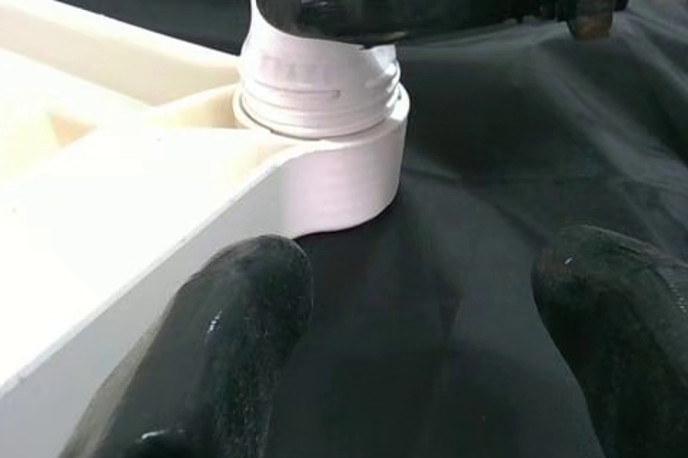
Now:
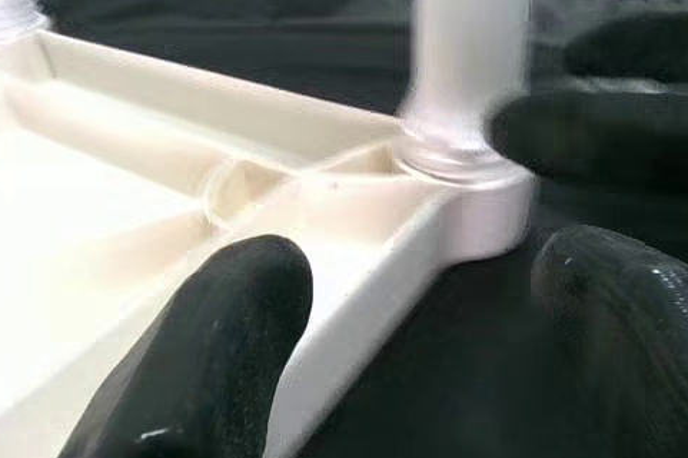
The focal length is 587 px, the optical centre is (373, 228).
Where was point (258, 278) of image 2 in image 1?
on the gripper
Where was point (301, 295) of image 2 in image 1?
on the gripper
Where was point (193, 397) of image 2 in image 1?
on the gripper
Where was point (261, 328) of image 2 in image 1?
on the gripper
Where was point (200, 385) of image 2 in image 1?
on the gripper
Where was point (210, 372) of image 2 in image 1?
on the gripper
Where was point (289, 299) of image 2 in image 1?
on the gripper
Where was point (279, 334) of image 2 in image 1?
on the gripper
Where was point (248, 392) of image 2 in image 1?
on the gripper
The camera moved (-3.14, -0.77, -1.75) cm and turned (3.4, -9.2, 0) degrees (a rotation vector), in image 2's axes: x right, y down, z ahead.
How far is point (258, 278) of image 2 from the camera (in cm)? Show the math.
Same point in image 1: it moves with the camera, so can't triangulate
Depth by eye ≈ 8.1 cm
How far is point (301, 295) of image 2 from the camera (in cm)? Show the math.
Same point in image 1: it moves with the camera, so can't triangulate
Depth by eye ≈ 9.4 cm
